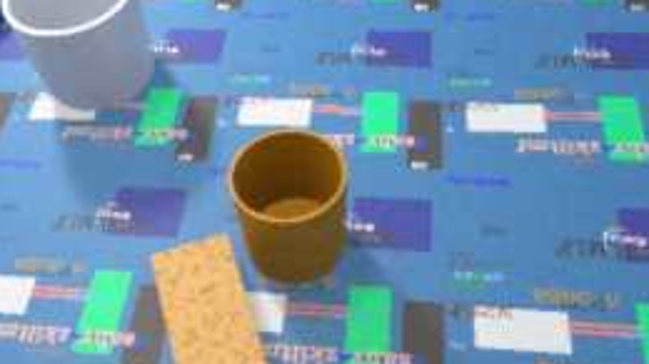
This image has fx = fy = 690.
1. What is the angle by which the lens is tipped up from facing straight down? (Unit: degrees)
38
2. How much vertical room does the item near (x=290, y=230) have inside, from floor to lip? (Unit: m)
0.062
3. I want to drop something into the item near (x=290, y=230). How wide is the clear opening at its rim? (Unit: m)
0.060
